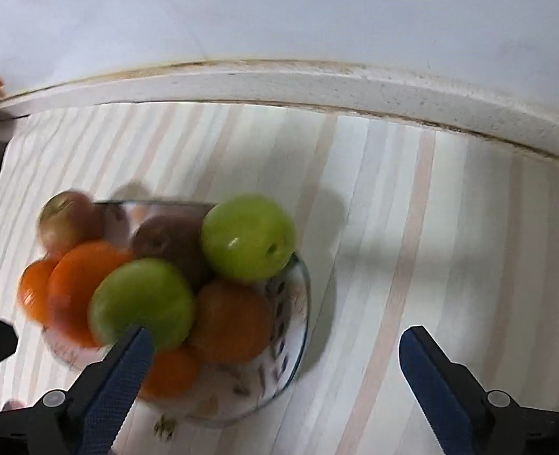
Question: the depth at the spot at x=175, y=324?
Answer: about 16.3cm

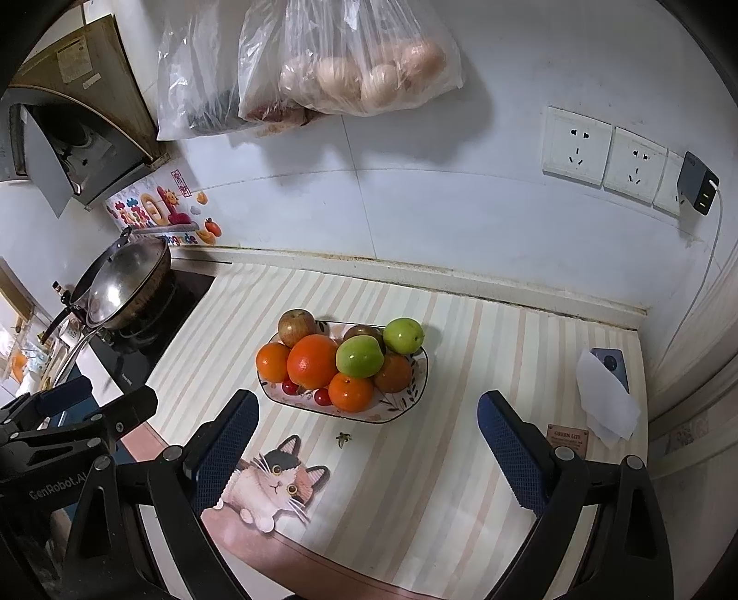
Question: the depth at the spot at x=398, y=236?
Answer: about 46.8cm

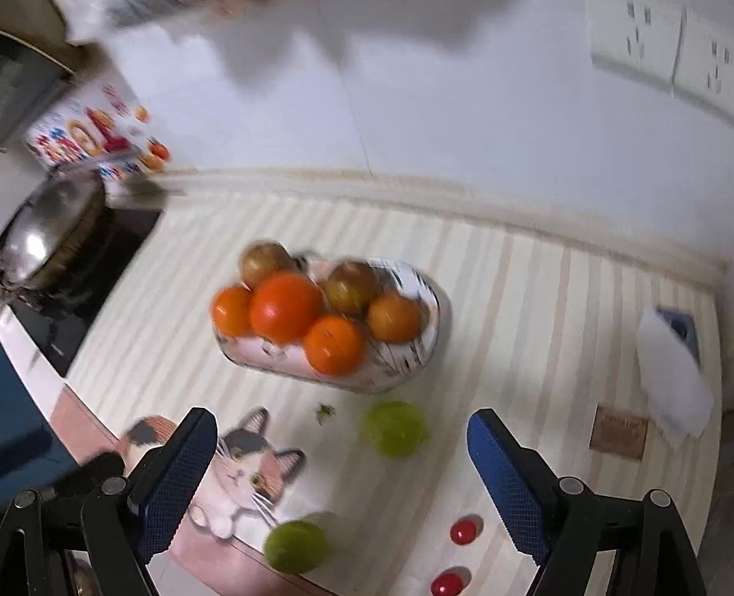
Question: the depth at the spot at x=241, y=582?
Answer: about 26.8cm

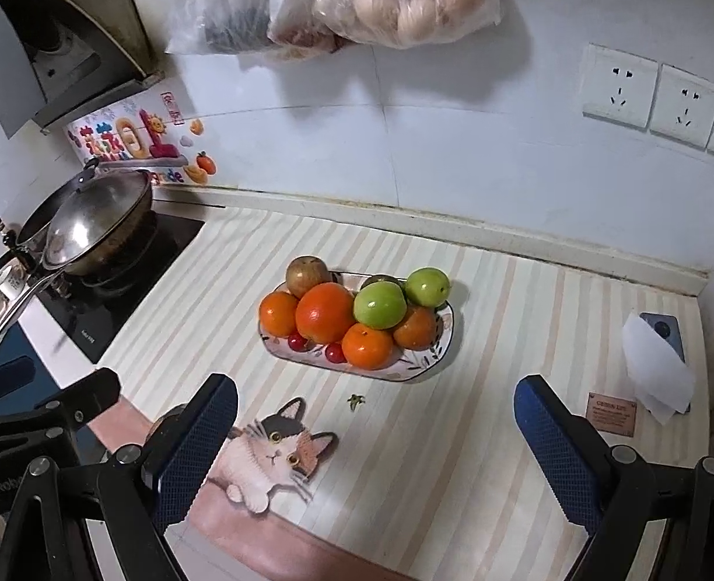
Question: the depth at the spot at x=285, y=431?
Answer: about 43.0cm

